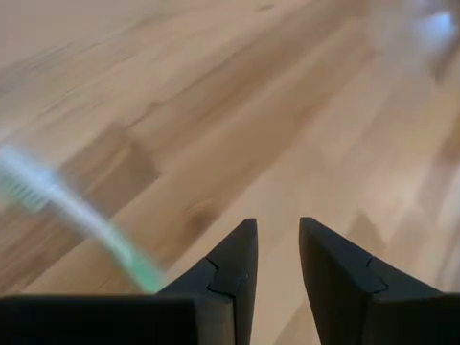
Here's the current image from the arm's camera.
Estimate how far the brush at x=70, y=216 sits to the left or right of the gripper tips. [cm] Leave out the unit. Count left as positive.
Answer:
10.2
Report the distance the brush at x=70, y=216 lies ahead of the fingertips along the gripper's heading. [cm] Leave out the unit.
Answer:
4.1
